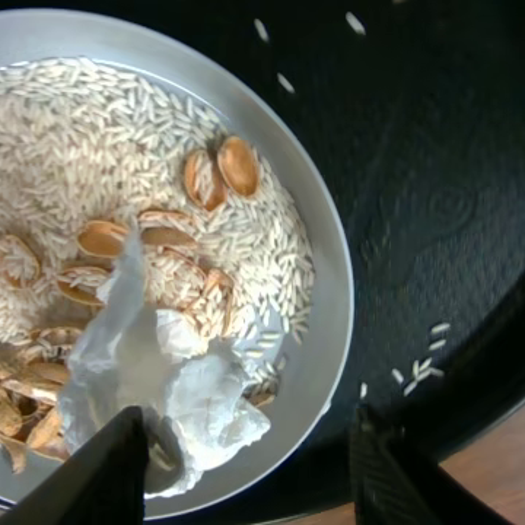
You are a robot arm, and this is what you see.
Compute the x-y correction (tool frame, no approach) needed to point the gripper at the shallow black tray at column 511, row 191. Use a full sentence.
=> To face the shallow black tray at column 511, row 191 head-on, the hand should translate 90 mm to the right and 23 mm up.
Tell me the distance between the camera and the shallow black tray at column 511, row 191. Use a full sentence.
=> The camera is separated from the shallow black tray at column 511, row 191 by 162 mm.
